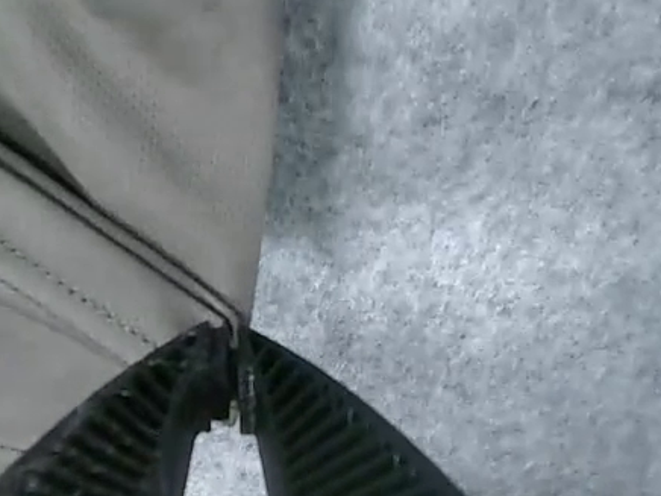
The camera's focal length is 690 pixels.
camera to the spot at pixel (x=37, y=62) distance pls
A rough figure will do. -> 0.13 m.
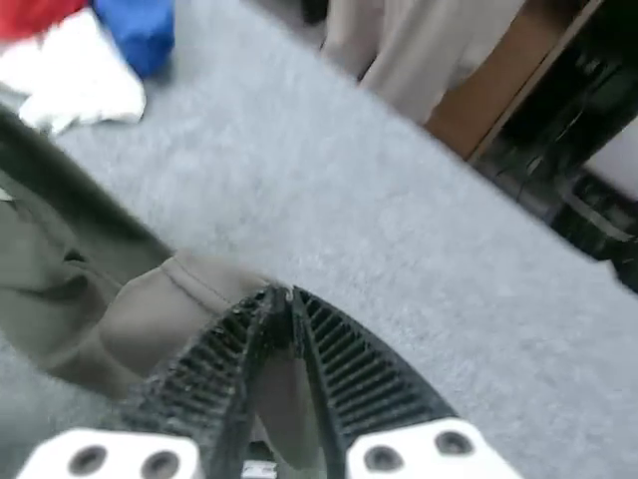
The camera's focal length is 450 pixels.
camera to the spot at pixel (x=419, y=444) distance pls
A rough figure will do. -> 0.08 m.
